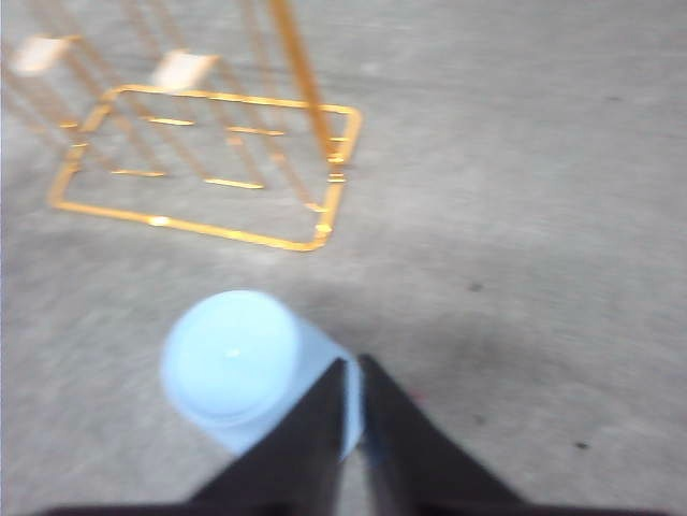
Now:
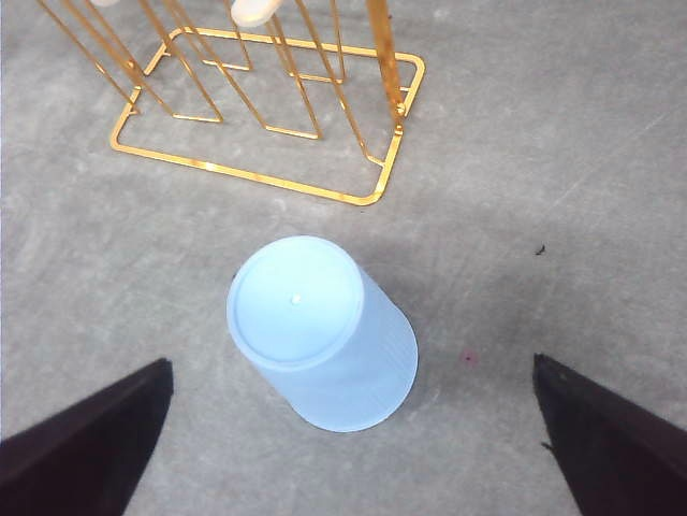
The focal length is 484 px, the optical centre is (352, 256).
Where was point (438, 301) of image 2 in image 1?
[383, 341]
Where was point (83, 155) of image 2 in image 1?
[24, 214]
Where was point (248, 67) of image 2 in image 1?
[188, 121]
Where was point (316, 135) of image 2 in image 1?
[258, 186]
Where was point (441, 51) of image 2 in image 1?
[375, 102]
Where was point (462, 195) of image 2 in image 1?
[400, 237]
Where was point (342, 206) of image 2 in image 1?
[288, 253]
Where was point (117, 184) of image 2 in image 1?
[60, 242]
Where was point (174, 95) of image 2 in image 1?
[115, 151]
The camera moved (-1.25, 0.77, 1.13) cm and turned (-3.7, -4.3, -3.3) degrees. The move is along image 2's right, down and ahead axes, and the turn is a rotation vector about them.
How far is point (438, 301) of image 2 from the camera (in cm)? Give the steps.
In image 1: (383, 341)
Lens distortion: small
Without the rotation = (383, 341) rotated by (3.7, 4.3, 3.3) degrees = (415, 312)
Disparity in x = 415 - 438 = -23 px
Pixels from centre = 415 - 352 = 63 px
Depth = (focal length * move right - pixels from centre * move ahead) / disparity = (484 * (-1.25) - 63 * 1.13) / (-23) = (-605 - 71.19) / (-23) = -676.19 / (-23) = 29.4 cm
